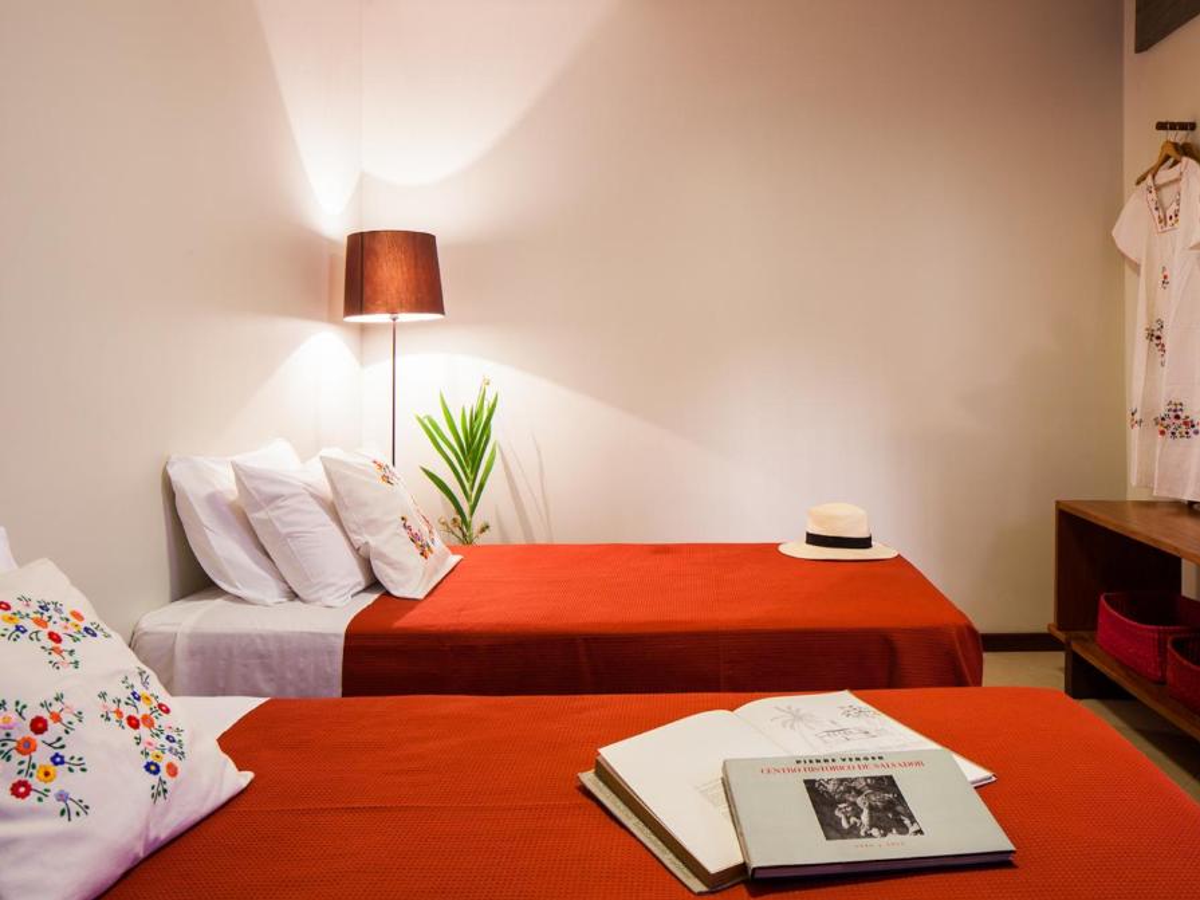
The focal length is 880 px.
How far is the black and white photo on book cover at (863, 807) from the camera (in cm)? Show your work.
Endpoints: (804, 780), (923, 833)
Physical size ≈ 16.2 cm
Size in the image = √((923 − 804)² + (833 − 780)²) = 130 px
Distance from the camera = focal length × physical size / size in the image = 880 × 16.2 / 130 = 109.7 cm
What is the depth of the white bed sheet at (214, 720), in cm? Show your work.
Endpoints: (173, 701), (266, 701)
Physical size ≈ 16.5 cm
Size in the image = 266 − 173 = 93 px
Distance from the camera = focal length × physical size / size in the image = 880 × 16.5 / 93 = 156.1 cm
